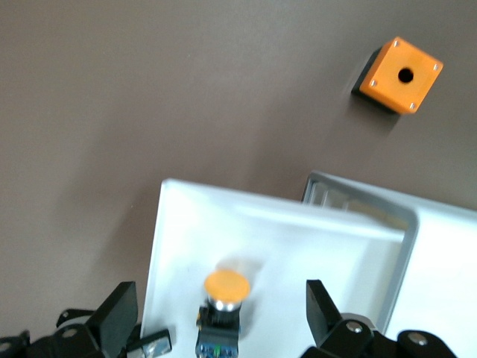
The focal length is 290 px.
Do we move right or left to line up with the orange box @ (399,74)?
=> right
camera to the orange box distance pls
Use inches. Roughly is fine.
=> 16
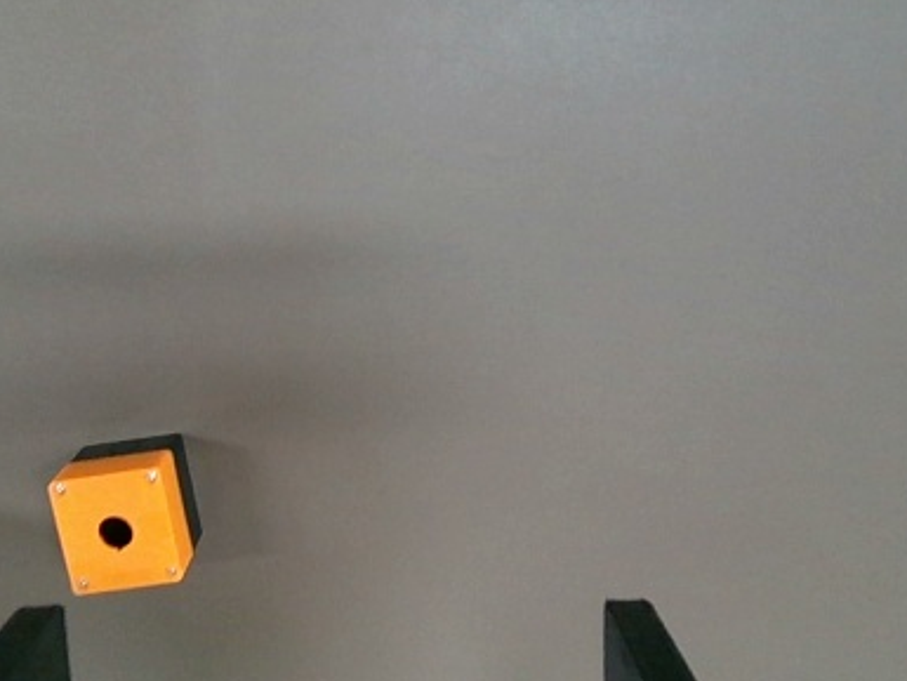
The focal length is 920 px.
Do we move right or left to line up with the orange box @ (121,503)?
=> left
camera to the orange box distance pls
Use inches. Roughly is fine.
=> 23
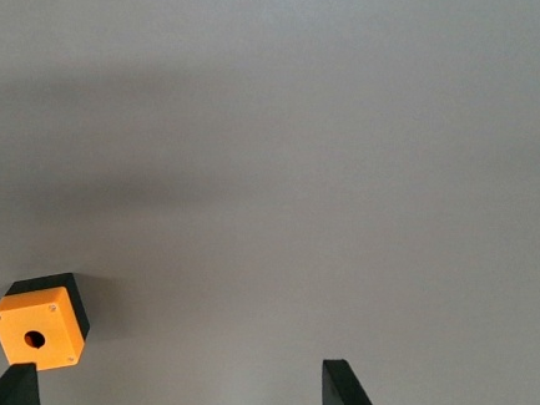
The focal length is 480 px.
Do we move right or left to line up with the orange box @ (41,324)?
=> left
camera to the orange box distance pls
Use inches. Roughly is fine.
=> 20
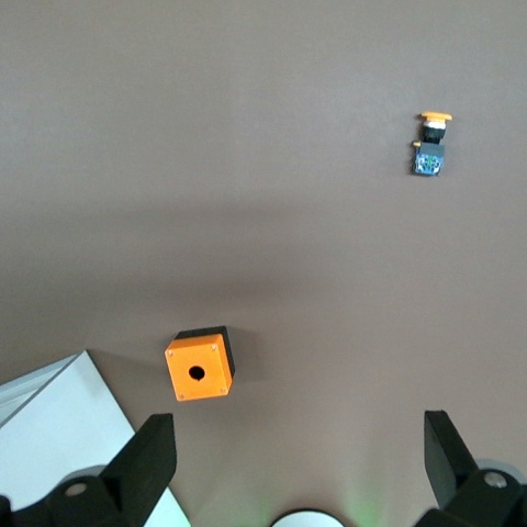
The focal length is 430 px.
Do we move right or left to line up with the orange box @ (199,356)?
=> left
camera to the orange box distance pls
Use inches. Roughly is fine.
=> 23
